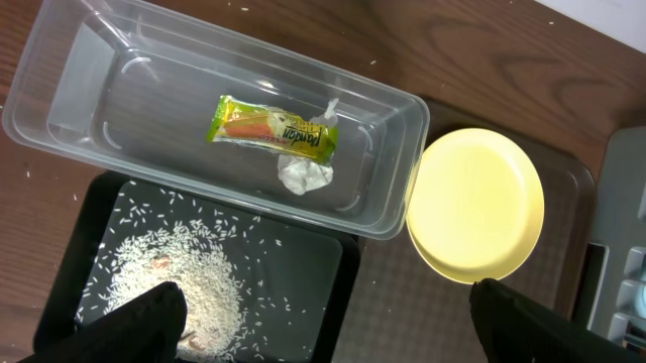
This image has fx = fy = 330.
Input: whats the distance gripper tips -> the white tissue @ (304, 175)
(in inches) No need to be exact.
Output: 10 inches
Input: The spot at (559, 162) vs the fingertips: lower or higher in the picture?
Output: higher
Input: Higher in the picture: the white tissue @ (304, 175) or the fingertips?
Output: the white tissue @ (304, 175)
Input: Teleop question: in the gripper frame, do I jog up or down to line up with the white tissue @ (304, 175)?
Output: down
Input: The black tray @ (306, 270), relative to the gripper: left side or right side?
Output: left
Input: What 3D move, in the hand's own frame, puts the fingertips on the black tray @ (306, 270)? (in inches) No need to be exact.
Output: left by 1 inch, down by 7 inches, forward by 9 inches
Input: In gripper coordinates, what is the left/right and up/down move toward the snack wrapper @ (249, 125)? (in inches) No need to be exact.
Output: left by 3 inches, down by 1 inch
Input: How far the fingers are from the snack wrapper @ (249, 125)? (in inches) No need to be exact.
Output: 11 inches
